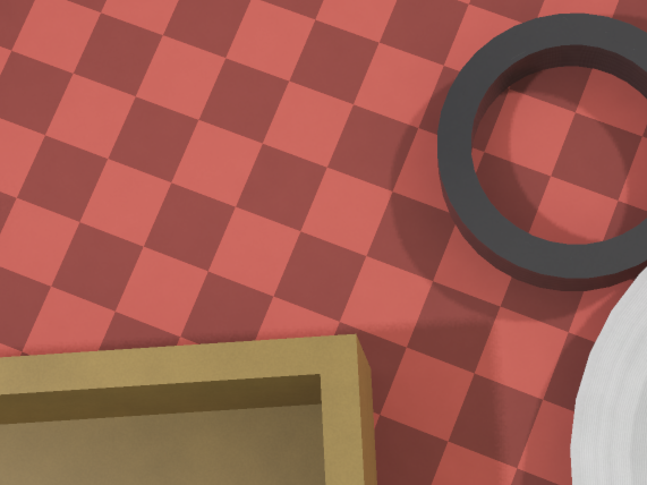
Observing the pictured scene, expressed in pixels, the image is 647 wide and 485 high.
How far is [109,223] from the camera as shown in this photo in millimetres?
627

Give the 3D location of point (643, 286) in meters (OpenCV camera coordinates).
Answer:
(0.114, 0.016, 0.580)

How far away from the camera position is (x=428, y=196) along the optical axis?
0.617m

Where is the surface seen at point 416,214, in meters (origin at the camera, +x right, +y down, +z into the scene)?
(0.035, -0.011, 0.616)

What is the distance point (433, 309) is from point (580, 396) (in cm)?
6.7

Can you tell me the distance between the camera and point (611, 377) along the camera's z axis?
57.6 centimetres

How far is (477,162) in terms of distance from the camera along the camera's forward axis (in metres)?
0.619

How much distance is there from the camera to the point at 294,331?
0.610m

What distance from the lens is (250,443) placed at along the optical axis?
1.967 ft

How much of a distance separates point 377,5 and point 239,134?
0.074m

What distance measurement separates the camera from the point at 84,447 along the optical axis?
0.605 m

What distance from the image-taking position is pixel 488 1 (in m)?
0.633

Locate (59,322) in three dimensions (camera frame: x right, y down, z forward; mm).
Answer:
(-100, 30, 620)

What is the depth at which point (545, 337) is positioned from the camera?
60.1 cm

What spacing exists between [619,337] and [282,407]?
0.412 ft
